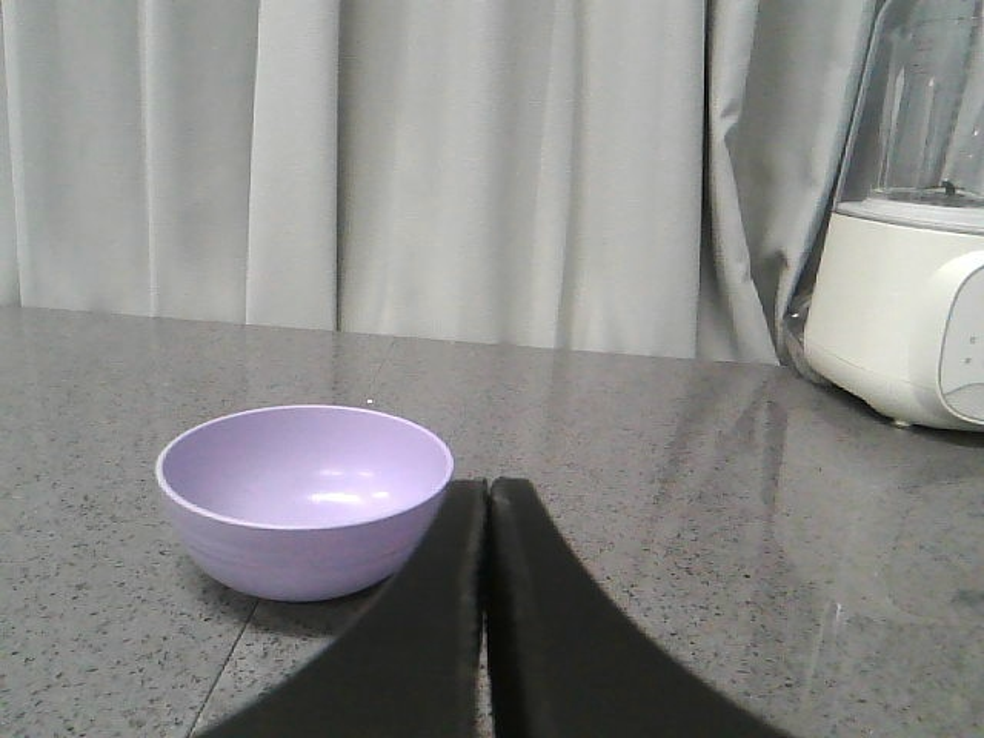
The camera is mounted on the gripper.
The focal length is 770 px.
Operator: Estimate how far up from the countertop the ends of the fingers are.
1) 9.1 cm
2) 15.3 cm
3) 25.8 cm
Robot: 2
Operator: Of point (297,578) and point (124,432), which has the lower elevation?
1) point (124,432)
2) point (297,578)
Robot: 1
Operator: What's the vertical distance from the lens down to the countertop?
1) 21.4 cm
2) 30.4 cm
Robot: 1
